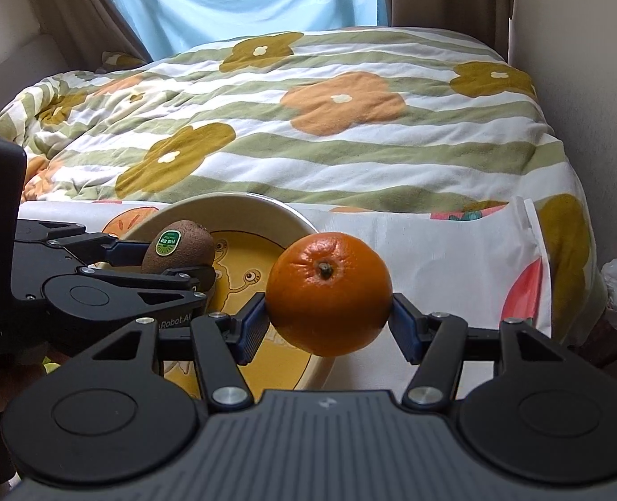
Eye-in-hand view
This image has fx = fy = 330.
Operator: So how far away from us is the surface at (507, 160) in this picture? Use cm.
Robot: 49.1 cm from the camera.
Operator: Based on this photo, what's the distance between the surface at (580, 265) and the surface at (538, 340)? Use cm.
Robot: Approximately 44.1 cm.
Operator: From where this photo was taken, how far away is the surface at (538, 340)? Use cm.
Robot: I'd estimate 7.2 cm.
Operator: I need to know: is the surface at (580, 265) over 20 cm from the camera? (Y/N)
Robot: Y.
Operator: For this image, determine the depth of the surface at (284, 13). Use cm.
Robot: It's roughly 117.1 cm from the lens.
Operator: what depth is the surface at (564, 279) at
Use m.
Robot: Maybe 0.365 m.
